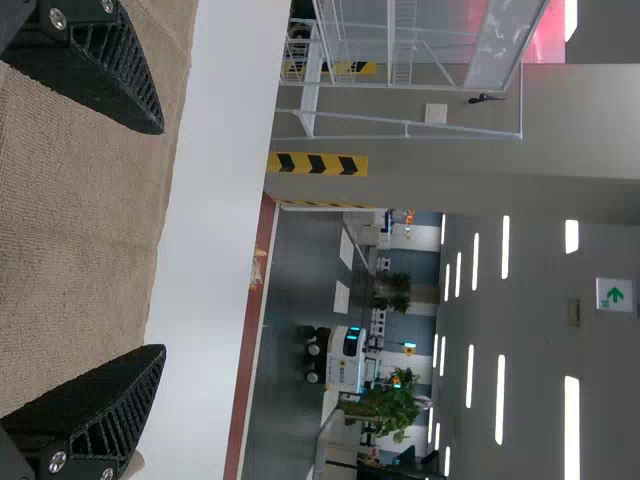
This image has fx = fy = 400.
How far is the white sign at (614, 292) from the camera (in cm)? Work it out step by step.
Real size ≈ 21.8 cm
Endpoints: (613, 310), (616, 279)
Size in the image = √((616 − 613)² + (310 − 279)²) = 31 px
Distance from the camera = focal length × real size ÷ size in the image = 400 × 21.8 ÷ 31 = 281.3 cm
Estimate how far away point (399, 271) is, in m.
11.452
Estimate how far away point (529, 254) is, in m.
5.163
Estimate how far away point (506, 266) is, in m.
6.116
